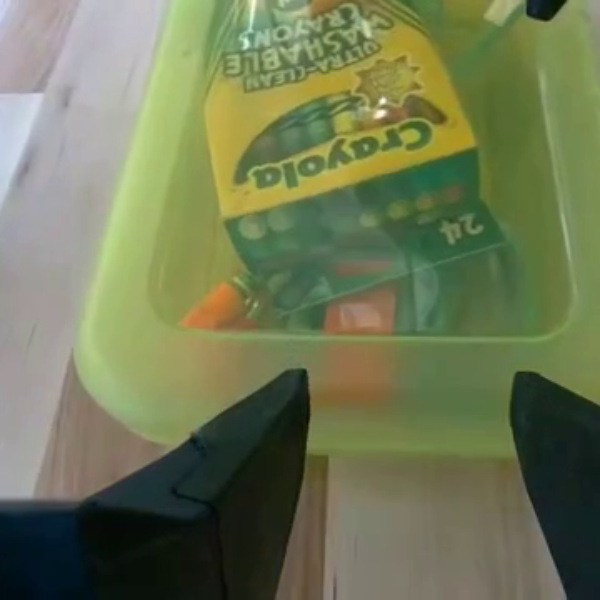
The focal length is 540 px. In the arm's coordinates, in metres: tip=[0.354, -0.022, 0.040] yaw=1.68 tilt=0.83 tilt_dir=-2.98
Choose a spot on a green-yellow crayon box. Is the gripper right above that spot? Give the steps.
Green-yellow crayon box: pixel (342, 142)
Spot straight below the gripper: (418, 435)
Gap right in the picture ≈ -0.018 m
Gap up in the picture ≈ 0.075 m
Picture right, in the arm's axes = (cos(yaw), sin(yaw)) = (cos(1.68), sin(1.68)) = (-0.109, 0.994)
Picture up, in the arm's axes = (-sin(yaw), cos(yaw)) = (-0.994, -0.109)
Move = gap right × picture right + gap up × picture up = -0.018 × (-0.109, 0.994) + 0.075 × (-0.994, -0.109) = (-0.073, -0.026) m
Target = tip + move = (0.354, -0.022) + (-0.073, -0.026) = (0.281, -0.048) m
Length of the move = √((-0.073)² + (-0.026)²) = 0.077 m
Lined up (within 0.02 m)? 0.077 ≥ 0.02, so no
